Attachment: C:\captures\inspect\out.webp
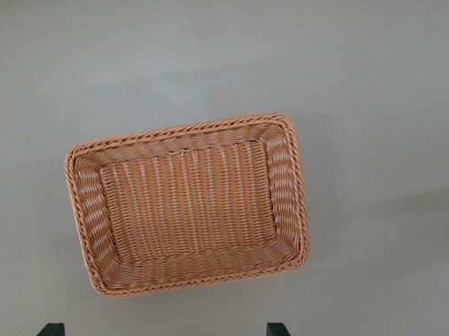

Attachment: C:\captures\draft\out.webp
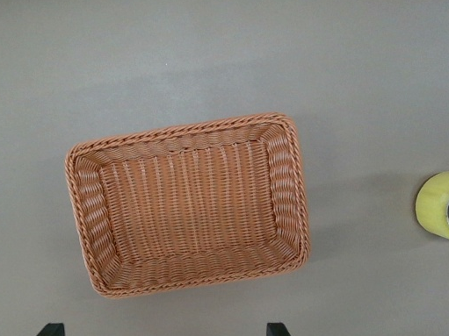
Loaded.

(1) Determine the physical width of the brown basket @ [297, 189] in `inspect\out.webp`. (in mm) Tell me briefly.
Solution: 240 mm wide.
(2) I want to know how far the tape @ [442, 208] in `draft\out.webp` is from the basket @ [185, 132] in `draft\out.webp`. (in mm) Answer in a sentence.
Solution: It comes to 415 mm.
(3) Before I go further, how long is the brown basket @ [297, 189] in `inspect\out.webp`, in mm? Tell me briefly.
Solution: Looks like 342 mm.
